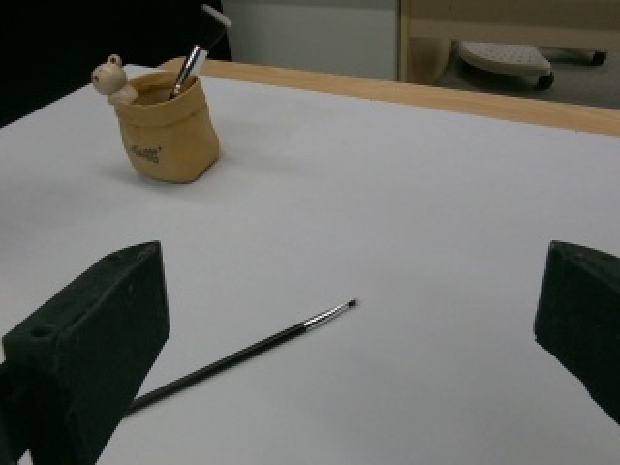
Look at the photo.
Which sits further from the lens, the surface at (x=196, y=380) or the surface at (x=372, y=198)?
surface at (x=372, y=198)
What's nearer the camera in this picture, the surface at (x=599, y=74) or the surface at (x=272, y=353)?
surface at (x=272, y=353)
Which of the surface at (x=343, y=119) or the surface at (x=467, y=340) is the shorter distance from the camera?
surface at (x=467, y=340)
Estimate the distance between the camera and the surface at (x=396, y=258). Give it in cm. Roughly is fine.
28
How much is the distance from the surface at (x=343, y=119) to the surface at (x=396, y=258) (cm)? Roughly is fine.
21
